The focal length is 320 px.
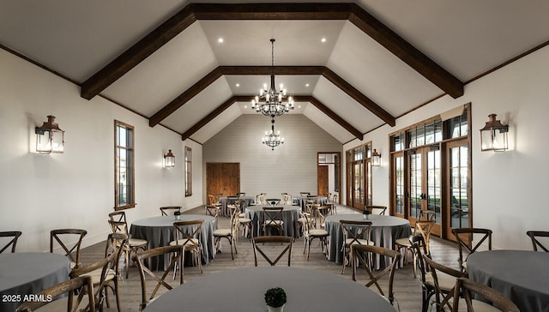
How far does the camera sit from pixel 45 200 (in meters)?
5.38

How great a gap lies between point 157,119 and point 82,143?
365cm

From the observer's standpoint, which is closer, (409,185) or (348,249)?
(348,249)

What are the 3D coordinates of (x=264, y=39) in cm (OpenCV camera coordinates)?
(-23, -270, 745)

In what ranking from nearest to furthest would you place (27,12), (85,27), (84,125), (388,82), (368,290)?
(368,290) < (27,12) < (85,27) < (84,125) < (388,82)

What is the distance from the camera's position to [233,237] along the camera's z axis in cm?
597

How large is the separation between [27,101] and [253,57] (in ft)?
17.2

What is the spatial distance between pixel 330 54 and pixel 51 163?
6648mm

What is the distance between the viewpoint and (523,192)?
4586 mm

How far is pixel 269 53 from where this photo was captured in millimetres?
8352

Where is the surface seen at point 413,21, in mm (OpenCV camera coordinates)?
(2342, -2284, 5418)

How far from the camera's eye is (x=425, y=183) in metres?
7.81

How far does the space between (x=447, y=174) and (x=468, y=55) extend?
2641 mm

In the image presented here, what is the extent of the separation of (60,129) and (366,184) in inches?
413

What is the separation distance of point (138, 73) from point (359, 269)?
608 cm

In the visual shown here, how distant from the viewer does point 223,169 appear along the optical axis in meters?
16.3

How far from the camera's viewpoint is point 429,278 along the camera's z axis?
10.2ft

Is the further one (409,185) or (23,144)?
(409,185)

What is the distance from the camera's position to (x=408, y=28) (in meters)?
5.69

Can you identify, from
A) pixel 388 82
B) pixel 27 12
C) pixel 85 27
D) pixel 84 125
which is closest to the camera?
pixel 27 12

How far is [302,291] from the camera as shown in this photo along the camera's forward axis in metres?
1.98

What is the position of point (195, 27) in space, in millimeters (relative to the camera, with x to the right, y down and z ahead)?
(-1653, -2689, 6676)
